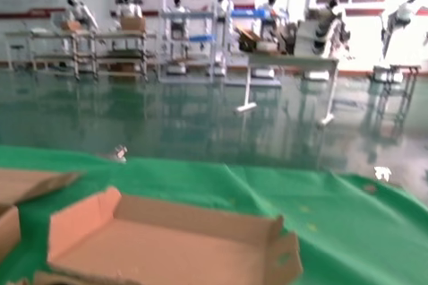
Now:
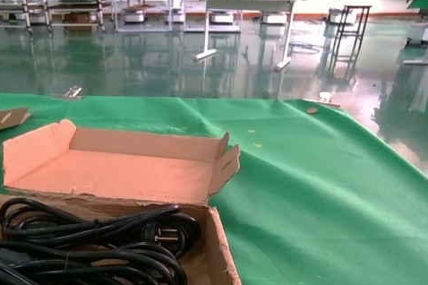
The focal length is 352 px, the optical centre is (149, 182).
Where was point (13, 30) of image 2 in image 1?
[62, 77]
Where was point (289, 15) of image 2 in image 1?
[333, 74]
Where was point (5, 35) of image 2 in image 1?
[54, 81]
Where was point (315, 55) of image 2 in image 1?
[359, 112]
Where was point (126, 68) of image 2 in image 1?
[166, 117]
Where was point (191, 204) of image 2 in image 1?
out of view
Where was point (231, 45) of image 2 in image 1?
[271, 99]
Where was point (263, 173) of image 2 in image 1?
[321, 264]
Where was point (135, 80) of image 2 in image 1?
[174, 128]
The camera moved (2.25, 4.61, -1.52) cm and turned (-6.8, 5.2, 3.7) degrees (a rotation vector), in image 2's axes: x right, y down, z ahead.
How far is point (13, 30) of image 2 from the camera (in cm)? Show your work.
Match in image 1: (62, 77)
Lens distortion: small
With the camera's turn undone = (62, 77) rotated by (6.8, -5.2, -3.7) degrees = (14, 33)
Disparity in y = 33 - 30 = 3 px, too small to triangulate
Depth by eye ~ 427.0 cm
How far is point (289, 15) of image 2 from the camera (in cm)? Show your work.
Match in image 1: (333, 74)
Lens distortion: small
With the camera's turn undone = (333, 74) rotated by (6.8, -5.2, -3.7) degrees = (293, 21)
Disparity in y = 21 - 15 = 6 px, too small to triangulate
Depth by eye ~ 249.4 cm
